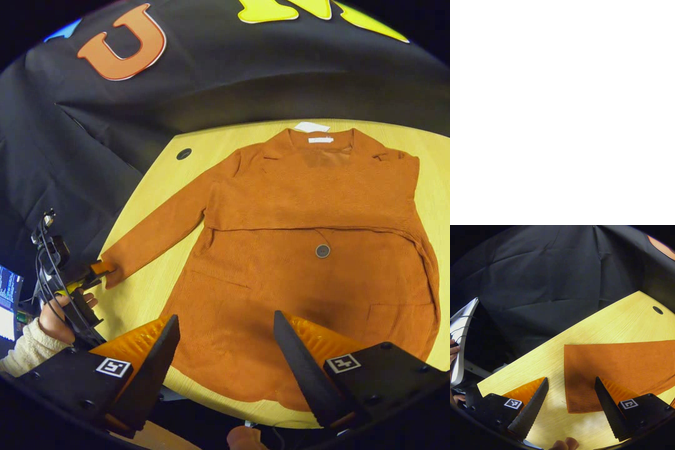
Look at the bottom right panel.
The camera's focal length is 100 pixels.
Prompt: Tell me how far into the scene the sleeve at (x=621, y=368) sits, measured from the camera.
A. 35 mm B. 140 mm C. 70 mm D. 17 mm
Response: B

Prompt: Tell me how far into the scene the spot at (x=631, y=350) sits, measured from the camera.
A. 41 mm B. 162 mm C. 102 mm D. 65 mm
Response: B

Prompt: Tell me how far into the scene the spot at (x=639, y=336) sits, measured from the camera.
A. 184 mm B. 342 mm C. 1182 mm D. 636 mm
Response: A

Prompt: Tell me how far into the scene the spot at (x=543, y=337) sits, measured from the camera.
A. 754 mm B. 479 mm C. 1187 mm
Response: A

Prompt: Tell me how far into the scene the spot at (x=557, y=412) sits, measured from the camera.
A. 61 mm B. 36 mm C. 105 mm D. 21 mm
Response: C

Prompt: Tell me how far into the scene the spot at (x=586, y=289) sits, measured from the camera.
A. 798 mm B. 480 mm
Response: B

